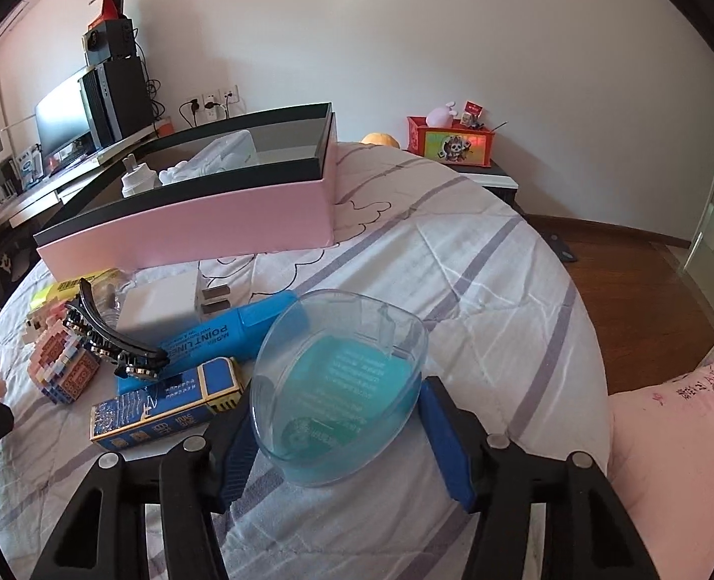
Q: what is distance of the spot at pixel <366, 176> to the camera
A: 27.2 cm
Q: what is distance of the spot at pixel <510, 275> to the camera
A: 16.2 cm
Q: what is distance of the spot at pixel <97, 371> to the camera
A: 12.4 cm
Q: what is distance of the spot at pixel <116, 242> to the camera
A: 17.7 cm
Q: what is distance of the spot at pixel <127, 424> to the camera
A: 9.2 cm
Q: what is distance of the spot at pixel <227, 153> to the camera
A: 18.6 cm
